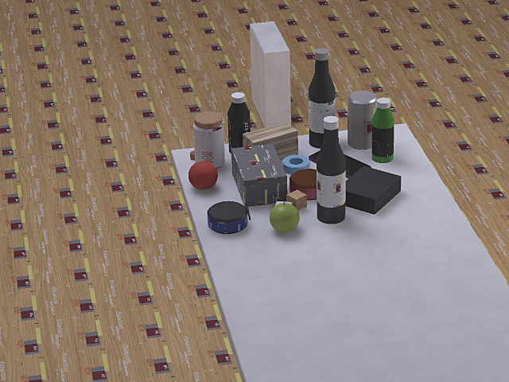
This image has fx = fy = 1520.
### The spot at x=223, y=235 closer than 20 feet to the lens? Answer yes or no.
Yes

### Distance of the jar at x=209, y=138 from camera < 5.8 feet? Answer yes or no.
No

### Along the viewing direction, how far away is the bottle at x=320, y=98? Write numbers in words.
Eleven feet

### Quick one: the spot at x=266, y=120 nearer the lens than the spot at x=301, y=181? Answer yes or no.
No

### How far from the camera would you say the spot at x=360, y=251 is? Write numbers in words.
Ten feet

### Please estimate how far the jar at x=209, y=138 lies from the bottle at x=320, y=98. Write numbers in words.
One foot

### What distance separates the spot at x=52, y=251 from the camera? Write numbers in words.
Fourteen feet

